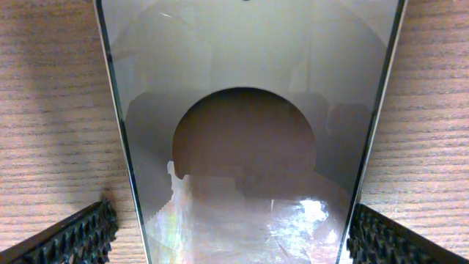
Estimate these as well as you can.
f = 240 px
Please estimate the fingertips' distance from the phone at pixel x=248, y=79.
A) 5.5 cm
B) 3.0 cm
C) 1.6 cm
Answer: A) 5.5 cm
